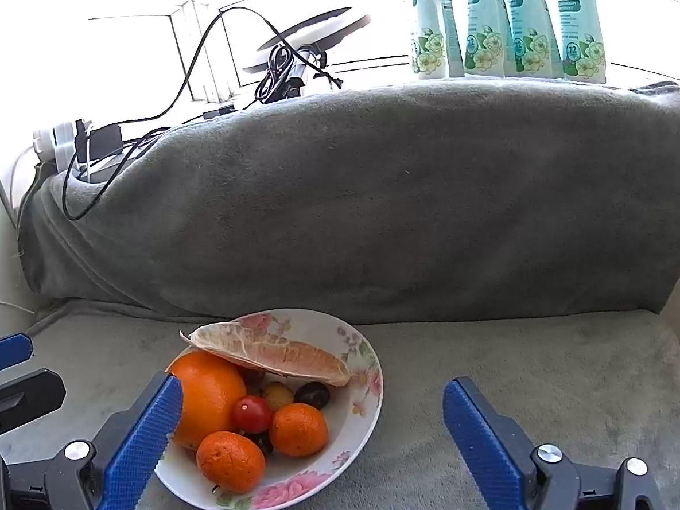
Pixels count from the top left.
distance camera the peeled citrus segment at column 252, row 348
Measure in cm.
The depth is 23.5 cm.
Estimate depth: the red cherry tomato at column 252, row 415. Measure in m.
Looks like 0.205 m.
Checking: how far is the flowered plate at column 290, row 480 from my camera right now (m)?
It's about 0.187 m away.
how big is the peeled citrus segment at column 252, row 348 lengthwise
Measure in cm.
Roughly 10.8 cm.
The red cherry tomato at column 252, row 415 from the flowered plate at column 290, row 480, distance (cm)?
They're about 4.7 cm apart.
